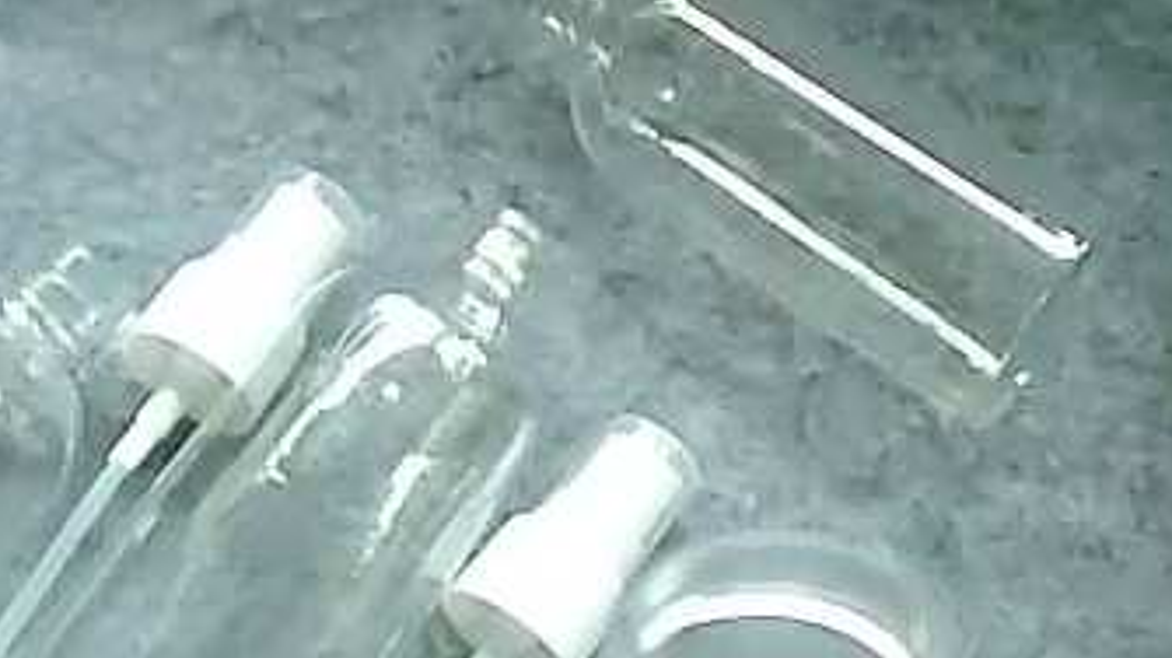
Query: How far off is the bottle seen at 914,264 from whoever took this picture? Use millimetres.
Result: 290 millimetres.
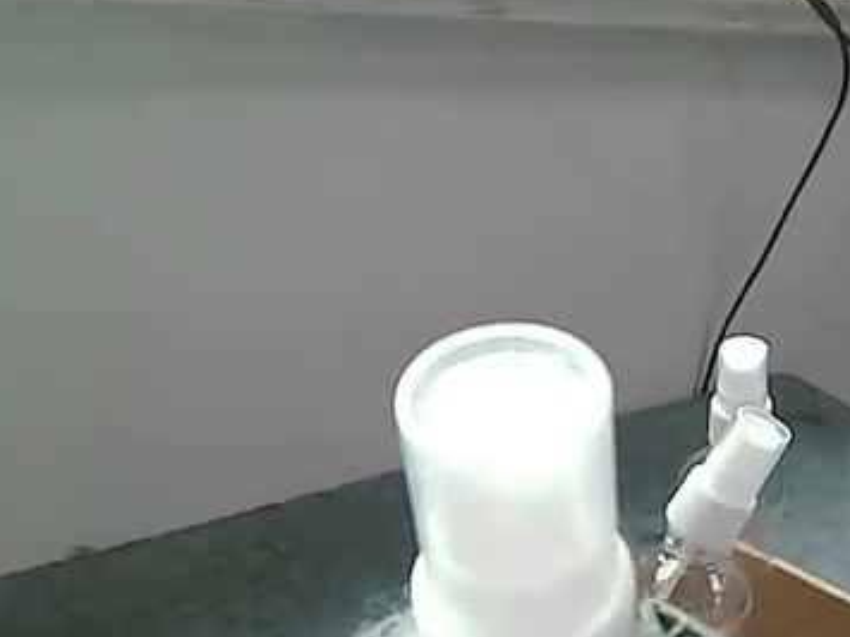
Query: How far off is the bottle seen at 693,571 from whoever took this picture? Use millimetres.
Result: 422 millimetres.
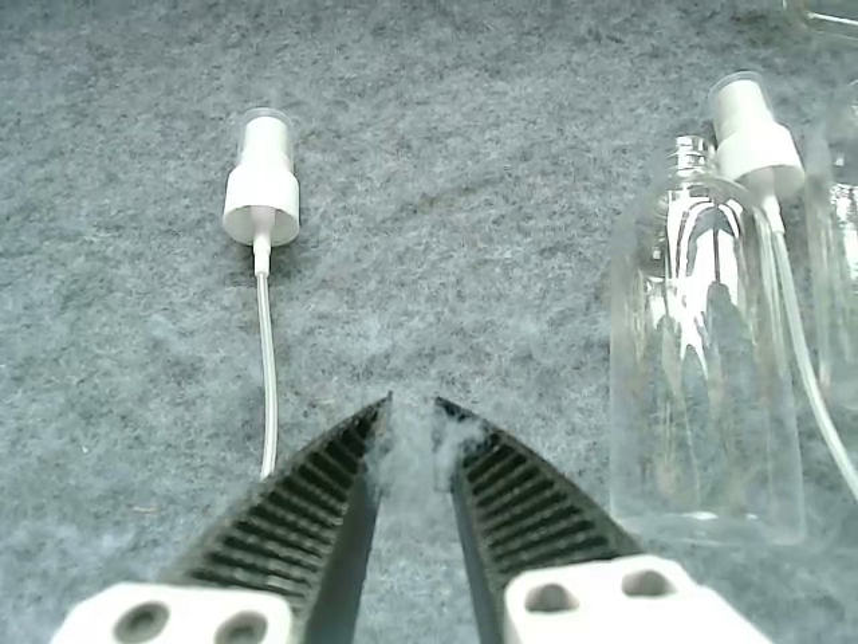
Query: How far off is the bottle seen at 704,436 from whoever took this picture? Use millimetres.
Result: 167 millimetres.
